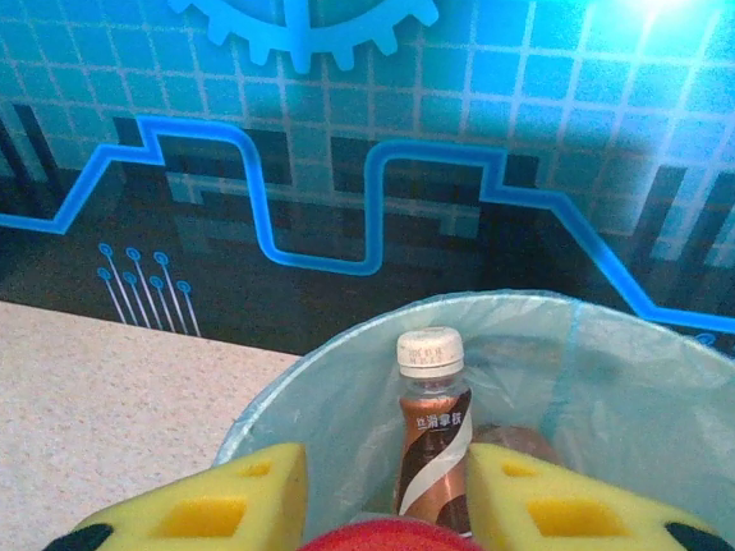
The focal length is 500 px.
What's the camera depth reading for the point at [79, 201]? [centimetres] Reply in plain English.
That's 55cm.

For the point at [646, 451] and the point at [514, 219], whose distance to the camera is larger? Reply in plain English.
That's the point at [514, 219].

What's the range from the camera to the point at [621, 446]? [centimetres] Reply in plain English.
27cm.

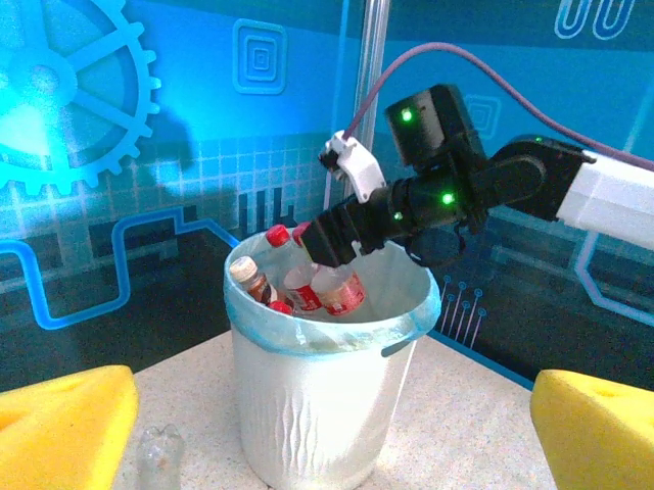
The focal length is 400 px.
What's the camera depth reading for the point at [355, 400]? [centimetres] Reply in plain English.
That's 45cm.

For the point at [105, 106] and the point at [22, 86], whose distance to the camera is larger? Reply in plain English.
That's the point at [105, 106].

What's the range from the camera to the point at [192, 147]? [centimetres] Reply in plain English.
65cm.

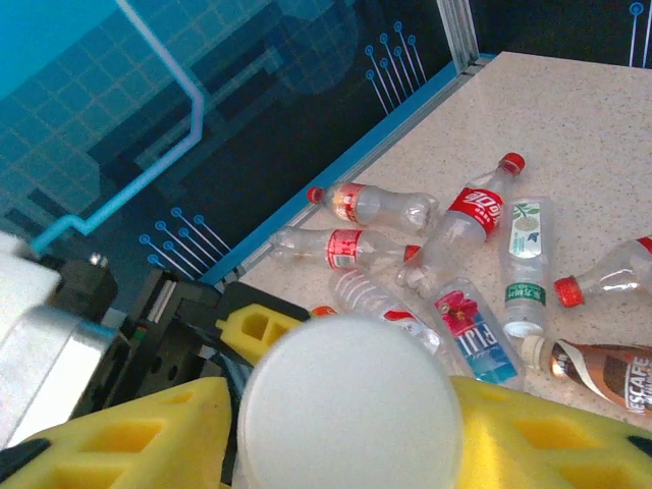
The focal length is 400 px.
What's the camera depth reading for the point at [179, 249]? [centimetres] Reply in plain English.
That's 74cm.

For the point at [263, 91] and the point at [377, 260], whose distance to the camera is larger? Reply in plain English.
That's the point at [263, 91].

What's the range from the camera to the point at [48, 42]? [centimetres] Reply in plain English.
52cm.

